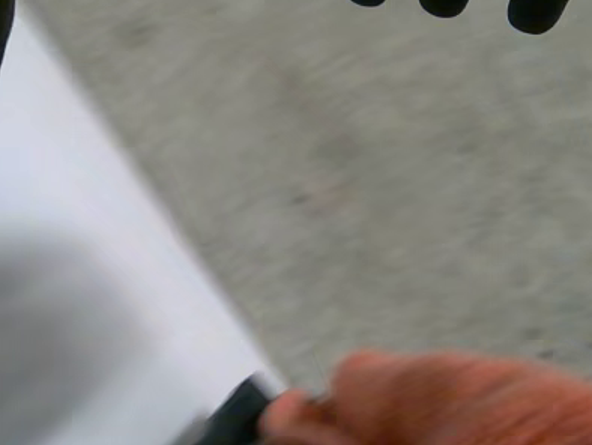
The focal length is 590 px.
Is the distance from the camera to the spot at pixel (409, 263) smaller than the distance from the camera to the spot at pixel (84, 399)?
No.
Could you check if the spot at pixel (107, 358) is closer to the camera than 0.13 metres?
No.
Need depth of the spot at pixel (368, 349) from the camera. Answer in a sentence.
The distance between the camera and the spot at pixel (368, 349) comes out to 0.536 metres.
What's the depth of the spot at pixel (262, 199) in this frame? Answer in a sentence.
The estimated depth of the spot at pixel (262, 199) from the camera is 0.522 metres.
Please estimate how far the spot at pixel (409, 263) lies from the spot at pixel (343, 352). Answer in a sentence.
The estimated distance from the spot at pixel (343, 352) to the spot at pixel (409, 263) is 0.099 metres.
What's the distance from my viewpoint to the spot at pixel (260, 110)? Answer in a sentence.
Relative to the camera, the spot at pixel (260, 110) sits at a depth of 0.512 metres.
